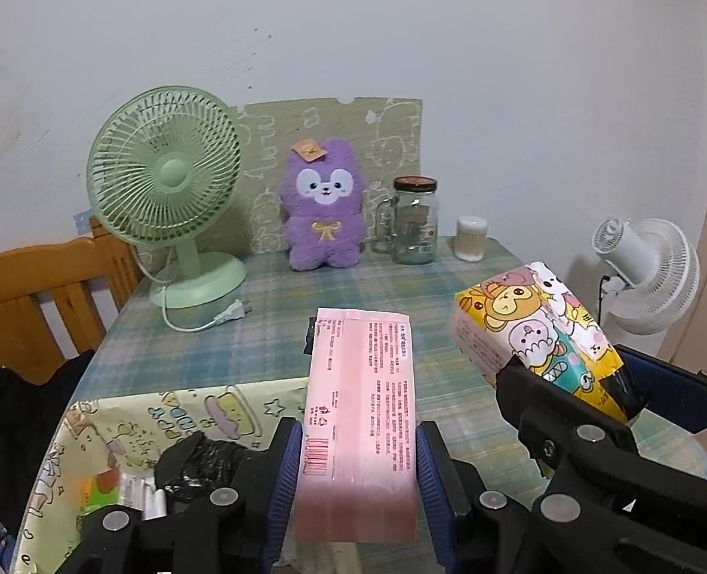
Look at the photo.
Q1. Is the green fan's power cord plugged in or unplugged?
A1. Unplugged

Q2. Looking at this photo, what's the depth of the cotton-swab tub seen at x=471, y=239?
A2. Approximately 628mm.

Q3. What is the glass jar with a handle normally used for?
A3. Holding drinks

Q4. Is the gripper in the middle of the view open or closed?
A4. It is partly open, with its jaws closed around a pink pack.

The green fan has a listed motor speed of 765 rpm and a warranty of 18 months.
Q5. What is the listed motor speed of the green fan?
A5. 765 rpm

